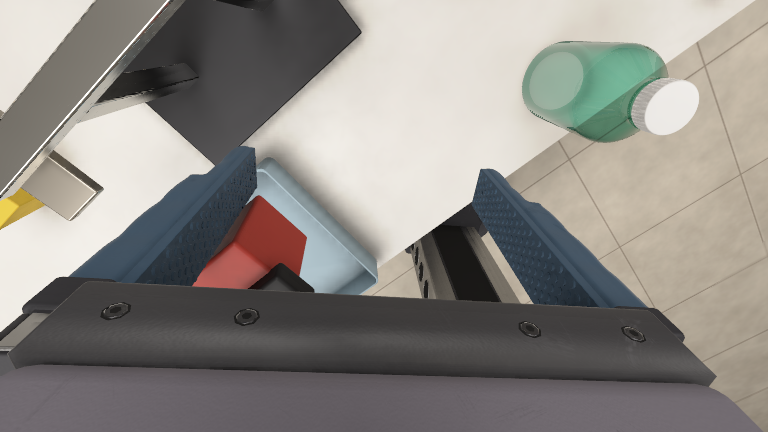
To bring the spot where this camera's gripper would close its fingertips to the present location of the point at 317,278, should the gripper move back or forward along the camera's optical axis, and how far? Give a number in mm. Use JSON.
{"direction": "forward", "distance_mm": 336}

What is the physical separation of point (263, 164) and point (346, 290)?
223mm

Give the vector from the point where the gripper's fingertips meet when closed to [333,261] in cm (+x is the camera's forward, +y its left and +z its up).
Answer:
(32.4, 6.7, -9.0)

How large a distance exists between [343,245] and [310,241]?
0.234 feet

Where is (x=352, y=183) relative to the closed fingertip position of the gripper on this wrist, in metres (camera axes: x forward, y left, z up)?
(0.273, 0.034, 0.021)

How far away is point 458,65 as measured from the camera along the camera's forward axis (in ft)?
1.384

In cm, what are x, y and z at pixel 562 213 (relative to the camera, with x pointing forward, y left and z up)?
(140.6, -70.4, 1.0)

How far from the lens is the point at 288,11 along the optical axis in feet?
1.232

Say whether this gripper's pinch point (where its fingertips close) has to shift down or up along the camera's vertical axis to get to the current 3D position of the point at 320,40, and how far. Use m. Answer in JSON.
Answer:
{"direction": "up", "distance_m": 0.170}

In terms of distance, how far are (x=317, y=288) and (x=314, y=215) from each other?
0.507 ft

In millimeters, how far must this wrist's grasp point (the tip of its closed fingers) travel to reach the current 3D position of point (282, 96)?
261

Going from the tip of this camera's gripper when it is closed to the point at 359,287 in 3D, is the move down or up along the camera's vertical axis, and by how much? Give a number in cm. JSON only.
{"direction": "down", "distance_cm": 12.6}

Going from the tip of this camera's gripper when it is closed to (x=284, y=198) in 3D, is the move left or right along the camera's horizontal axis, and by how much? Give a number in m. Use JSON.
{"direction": "left", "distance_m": 0.126}

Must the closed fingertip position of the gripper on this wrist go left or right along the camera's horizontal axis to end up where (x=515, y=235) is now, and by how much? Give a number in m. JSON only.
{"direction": "right", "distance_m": 0.067}

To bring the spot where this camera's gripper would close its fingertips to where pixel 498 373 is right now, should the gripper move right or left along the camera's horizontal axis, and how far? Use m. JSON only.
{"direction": "right", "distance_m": 0.030}

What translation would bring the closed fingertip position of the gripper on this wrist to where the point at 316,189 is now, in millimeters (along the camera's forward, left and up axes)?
(274, 83, 13)

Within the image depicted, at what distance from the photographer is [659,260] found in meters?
1.545

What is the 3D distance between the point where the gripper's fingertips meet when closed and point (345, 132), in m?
0.259

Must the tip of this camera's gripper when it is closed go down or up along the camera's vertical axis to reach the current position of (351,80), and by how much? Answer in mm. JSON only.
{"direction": "up", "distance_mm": 138}

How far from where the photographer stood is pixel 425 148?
1.525 ft
